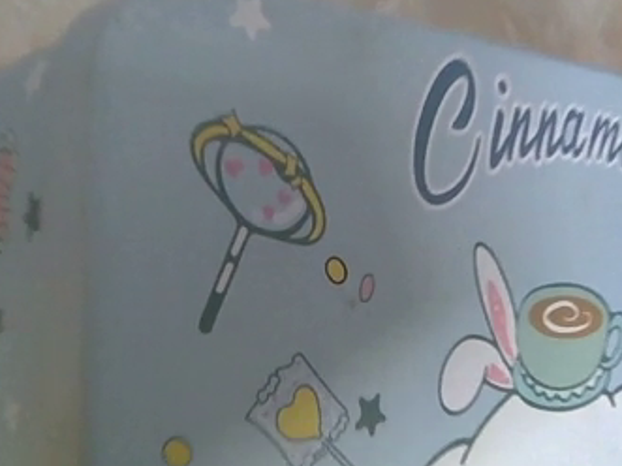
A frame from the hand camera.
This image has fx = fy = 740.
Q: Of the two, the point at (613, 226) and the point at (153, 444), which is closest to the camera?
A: the point at (153, 444)
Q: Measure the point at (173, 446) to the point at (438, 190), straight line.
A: about 5.3 cm
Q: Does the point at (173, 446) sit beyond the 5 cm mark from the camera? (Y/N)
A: Y
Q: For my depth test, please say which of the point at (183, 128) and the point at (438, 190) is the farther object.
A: the point at (438, 190)
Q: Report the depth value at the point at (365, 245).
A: about 10.3 cm
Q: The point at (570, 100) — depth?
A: about 13.4 cm
